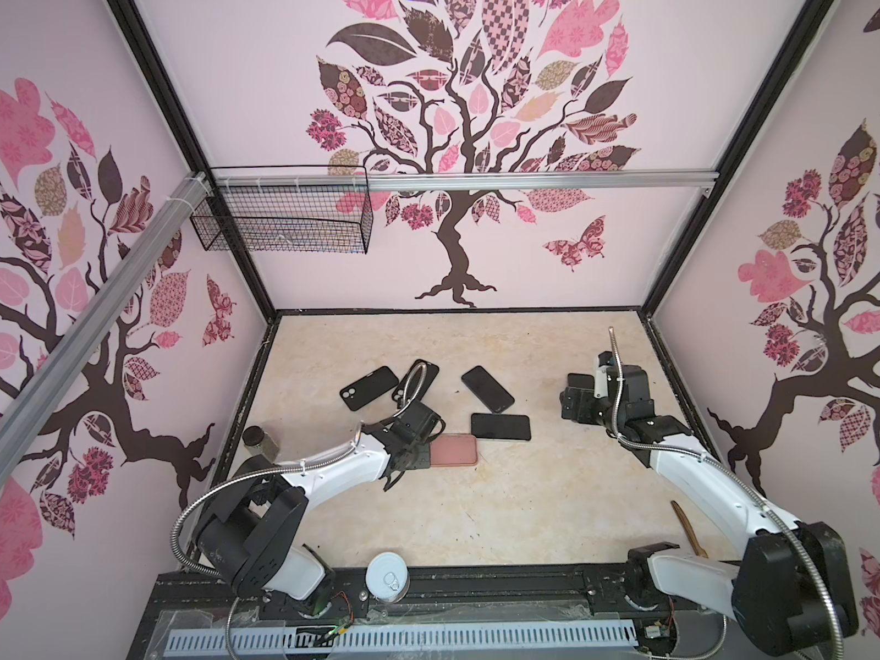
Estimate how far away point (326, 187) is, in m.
0.93
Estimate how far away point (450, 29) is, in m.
0.73
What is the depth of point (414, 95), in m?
0.82
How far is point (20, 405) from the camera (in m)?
0.51
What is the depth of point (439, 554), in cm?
80.3
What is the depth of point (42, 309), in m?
0.56
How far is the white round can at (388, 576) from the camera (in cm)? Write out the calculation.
Edges: (371, 560), (405, 593)
Actual span ≈ 8.2 cm
Apparent span = √((405 - 371)² + (593 - 560)²) = 47 px
Focal length ≈ 400 px
Distance = focal length × actual span / apparent span = 400 × 8.2 / 47 = 69.8 cm
